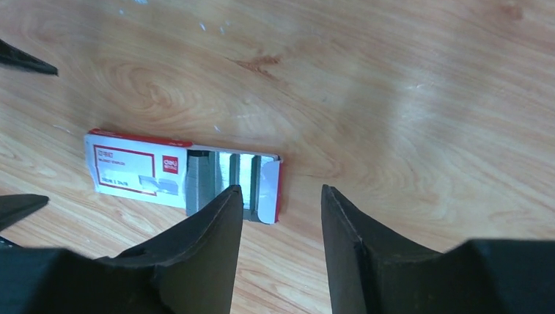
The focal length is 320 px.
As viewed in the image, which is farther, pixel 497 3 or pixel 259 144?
pixel 259 144

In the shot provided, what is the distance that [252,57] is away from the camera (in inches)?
6.34

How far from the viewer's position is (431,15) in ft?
0.446

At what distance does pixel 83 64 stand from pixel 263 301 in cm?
18.6

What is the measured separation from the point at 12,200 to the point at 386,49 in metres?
0.206

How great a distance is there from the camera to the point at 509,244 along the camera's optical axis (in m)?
0.034

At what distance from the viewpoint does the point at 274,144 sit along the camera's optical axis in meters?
0.173

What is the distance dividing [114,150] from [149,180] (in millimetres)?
28

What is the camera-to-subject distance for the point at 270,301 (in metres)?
0.208

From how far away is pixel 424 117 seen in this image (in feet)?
0.490

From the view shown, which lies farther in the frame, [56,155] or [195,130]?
[56,155]

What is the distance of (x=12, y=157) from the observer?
226 millimetres

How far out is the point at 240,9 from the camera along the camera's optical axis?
155mm

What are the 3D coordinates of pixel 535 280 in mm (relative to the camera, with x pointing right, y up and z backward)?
(26, -12, -31)

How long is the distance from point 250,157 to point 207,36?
0.067 meters

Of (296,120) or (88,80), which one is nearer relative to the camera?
(296,120)

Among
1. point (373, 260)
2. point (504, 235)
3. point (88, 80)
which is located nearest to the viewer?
point (373, 260)

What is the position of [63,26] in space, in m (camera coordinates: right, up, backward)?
(-0.125, 0.076, -0.183)

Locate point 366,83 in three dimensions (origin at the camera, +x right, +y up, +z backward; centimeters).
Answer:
(4.3, 3.6, -15.1)

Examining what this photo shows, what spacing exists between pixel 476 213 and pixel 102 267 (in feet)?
0.557

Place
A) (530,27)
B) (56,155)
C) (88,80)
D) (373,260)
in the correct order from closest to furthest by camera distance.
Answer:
1. (373,260)
2. (530,27)
3. (88,80)
4. (56,155)

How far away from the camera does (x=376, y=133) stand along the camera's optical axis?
15.7 centimetres
